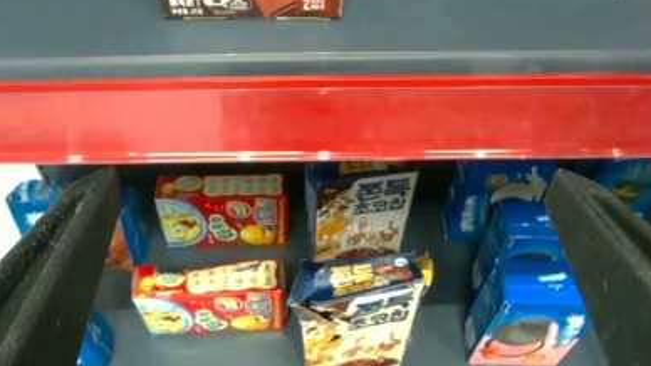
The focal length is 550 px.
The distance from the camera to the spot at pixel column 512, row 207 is 23.0 in.
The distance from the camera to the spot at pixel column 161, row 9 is 10.6 in.
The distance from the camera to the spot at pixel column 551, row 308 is 19.6 in.
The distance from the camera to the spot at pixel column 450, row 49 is 10.4 in.
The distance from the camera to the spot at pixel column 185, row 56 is 10.0 in.
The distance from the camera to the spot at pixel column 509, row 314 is 19.8 in.
